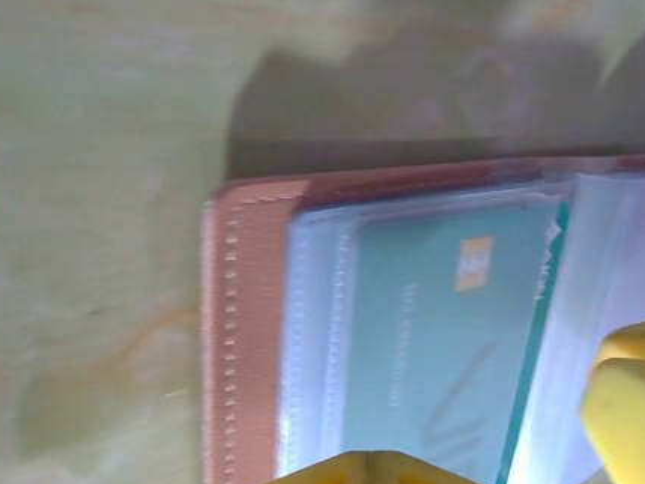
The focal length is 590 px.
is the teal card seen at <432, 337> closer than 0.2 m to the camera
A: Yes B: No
A
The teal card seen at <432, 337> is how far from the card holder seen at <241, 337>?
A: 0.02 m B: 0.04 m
B
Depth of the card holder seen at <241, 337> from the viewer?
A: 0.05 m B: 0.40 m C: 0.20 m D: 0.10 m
D
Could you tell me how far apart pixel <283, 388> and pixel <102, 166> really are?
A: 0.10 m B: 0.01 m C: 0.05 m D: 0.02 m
C
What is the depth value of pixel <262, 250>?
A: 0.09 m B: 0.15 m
A
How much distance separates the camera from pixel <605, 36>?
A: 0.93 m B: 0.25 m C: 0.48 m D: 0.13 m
D
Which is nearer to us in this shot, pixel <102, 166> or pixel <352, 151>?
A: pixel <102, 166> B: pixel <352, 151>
A
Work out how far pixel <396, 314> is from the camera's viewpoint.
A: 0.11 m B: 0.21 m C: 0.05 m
A
